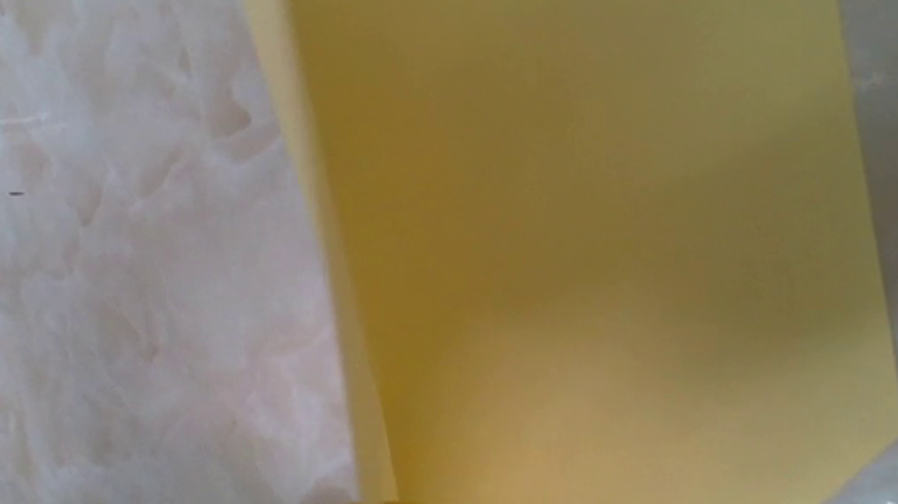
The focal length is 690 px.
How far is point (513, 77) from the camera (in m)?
0.11
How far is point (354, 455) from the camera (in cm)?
16.4
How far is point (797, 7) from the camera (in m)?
0.09
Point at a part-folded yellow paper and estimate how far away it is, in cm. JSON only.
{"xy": [554, 65], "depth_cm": 10.4}
